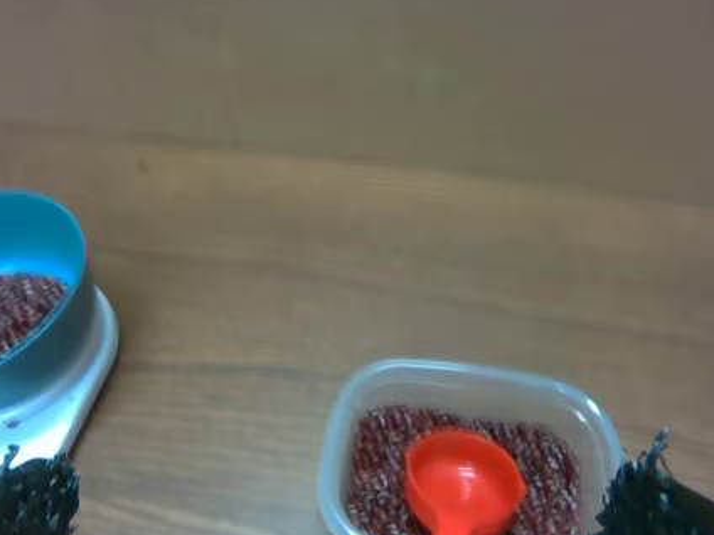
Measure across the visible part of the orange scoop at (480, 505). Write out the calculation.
Real size ≈ 6.0 cm
Opposite edges: (417, 517), (520, 498)
Size in pixels = sqrt((520 - 417)^2 + (517 - 498)^2) = 105 px
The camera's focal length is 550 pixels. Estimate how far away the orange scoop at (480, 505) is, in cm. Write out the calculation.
Distance from the camera = focal length * real size / size in pixels = 550 * 6.0 / 105 = 31.4 cm
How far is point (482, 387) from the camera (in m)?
0.332
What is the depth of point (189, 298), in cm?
46.7
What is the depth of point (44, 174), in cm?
58.1
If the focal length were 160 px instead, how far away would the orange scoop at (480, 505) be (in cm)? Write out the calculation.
Distance from the camera = focal length * real size / size in pixels = 160 * 6.0 / 105 = 9.1 cm
